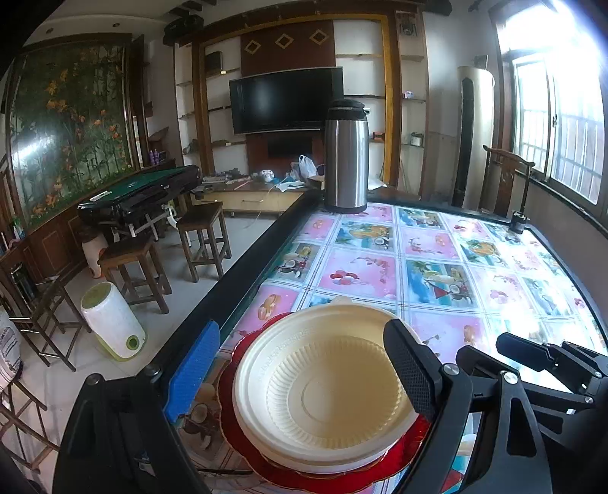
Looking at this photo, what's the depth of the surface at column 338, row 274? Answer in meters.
Looks like 0.399 meters.
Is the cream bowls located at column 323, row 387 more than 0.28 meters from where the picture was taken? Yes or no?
no
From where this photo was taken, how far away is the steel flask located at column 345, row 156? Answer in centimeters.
56.2 centimeters from the camera.
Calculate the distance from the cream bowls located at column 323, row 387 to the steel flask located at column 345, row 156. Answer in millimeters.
roughly 542 millimeters
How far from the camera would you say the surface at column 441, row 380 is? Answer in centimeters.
The surface at column 441, row 380 sits about 6.5 centimeters away.
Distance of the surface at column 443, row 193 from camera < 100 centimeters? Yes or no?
no
